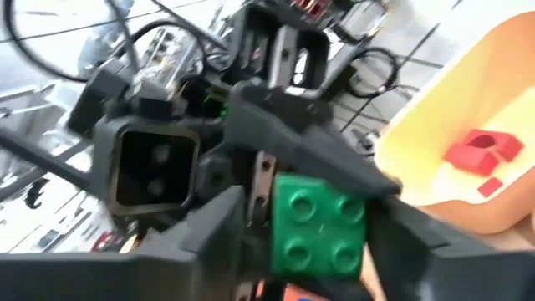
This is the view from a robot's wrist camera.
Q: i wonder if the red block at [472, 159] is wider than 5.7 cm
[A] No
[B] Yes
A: A
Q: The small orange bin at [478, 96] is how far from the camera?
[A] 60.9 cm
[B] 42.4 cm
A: B
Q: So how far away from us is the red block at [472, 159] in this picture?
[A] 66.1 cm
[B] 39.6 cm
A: B
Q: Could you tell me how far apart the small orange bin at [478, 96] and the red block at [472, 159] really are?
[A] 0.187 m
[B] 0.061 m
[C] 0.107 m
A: C
